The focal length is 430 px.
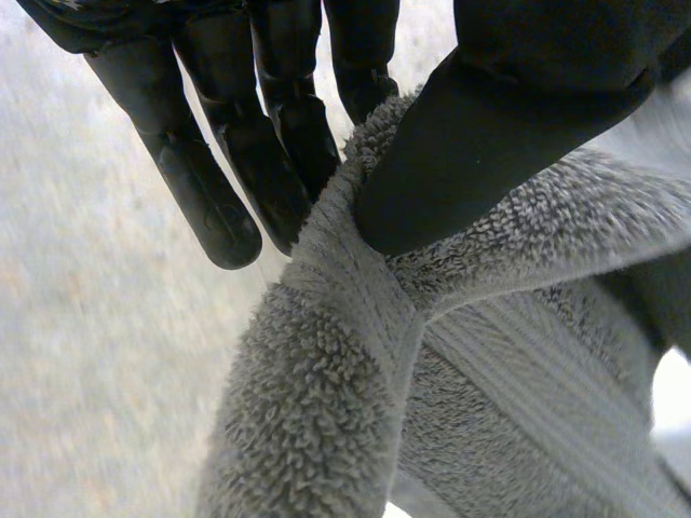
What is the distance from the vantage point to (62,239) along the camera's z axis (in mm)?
556

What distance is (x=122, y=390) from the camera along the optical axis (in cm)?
55.2

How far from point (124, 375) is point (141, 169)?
28.8 cm

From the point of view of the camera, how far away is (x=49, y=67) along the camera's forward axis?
58.1 centimetres

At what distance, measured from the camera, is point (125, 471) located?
0.54 m

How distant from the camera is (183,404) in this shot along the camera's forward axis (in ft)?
1.89

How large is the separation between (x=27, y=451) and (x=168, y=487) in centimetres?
17.1

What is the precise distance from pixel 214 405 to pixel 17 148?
431mm

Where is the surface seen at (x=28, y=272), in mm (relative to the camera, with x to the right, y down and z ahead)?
(-405, 13, 535)

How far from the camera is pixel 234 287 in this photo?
63.2cm

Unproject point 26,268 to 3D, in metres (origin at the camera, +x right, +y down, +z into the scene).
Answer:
(-0.408, 0.007, 0.535)

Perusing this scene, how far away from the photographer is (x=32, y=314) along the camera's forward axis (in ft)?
1.74

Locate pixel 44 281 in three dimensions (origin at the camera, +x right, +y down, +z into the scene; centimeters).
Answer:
(-38.8, 2.4, 54.0)

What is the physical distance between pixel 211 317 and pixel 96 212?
21.3cm

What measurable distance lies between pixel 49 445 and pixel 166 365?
15.7 cm

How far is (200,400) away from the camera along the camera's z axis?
1.924 feet

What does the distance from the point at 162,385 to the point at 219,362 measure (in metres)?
0.08

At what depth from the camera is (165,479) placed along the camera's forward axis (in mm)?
552
